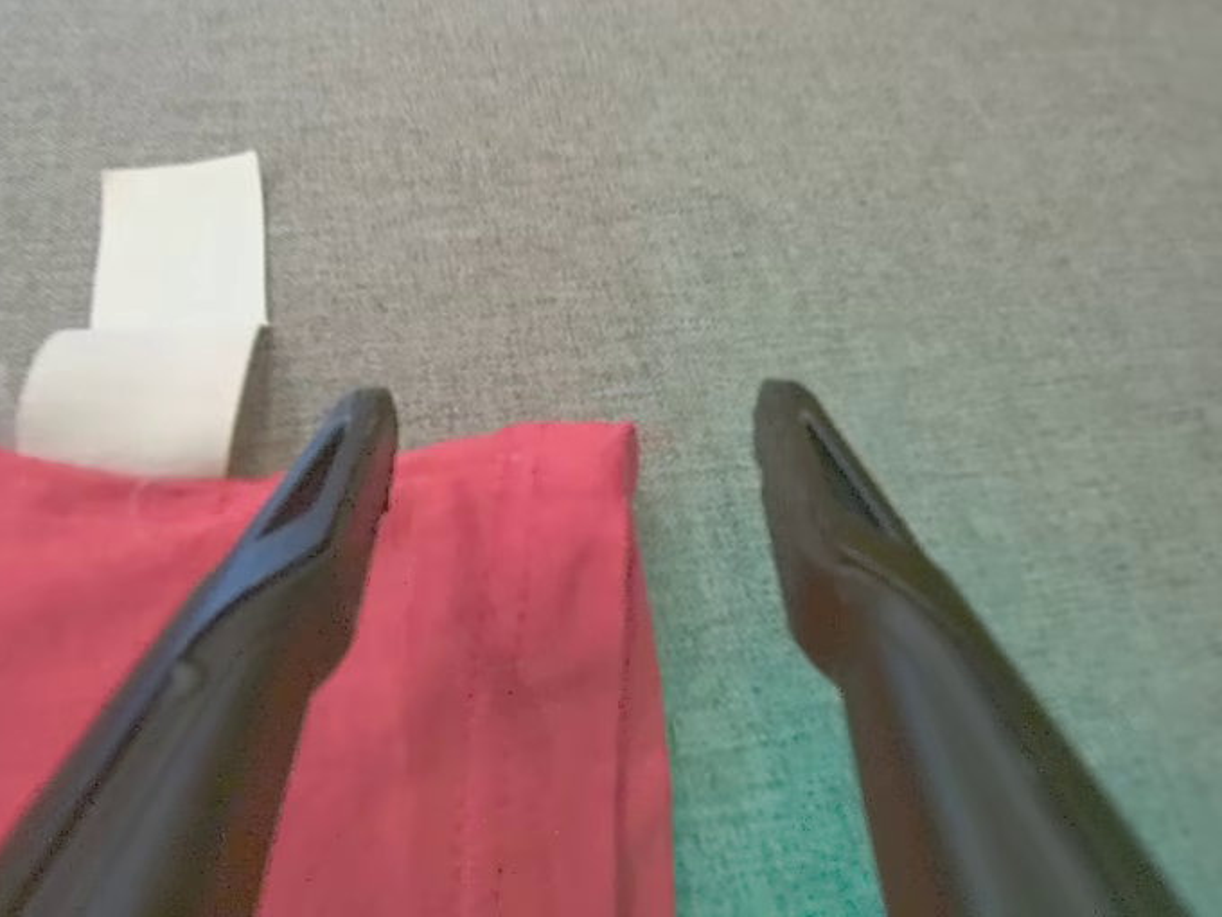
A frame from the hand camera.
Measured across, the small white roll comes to 3 centimeters.
